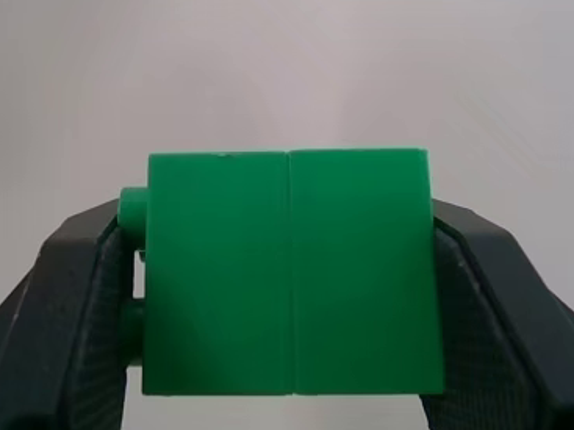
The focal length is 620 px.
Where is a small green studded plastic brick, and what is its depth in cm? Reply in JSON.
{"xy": [293, 285], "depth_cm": 8.1}
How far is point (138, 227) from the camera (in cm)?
8.6
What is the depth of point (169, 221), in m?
0.083
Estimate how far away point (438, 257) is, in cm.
7.9
